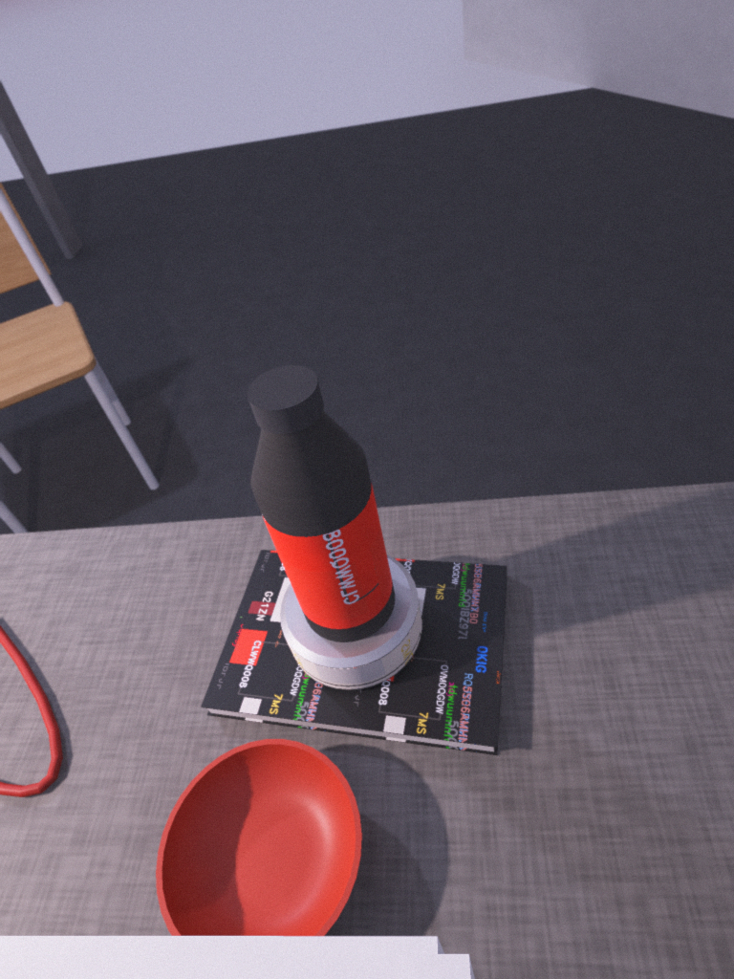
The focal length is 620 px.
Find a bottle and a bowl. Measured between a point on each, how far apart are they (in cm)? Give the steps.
Bottle: pixel (319, 508), depth ≈ 27.4 cm
Bowl: pixel (260, 845), depth ≈ 32.8 cm
Difference in the image plane ≈ 18.4 cm
Depth difference = 32.8 - 27.4 = 5.4 cm
Total distance = √(difference in the image plane² + depth difference²) = √(18.4² + 5.4²) = 19.2 cm
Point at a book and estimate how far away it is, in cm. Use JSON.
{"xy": [397, 707], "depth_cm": 36.0}
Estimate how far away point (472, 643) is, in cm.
38.0
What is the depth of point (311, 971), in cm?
14.8
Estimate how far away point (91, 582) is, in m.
0.479
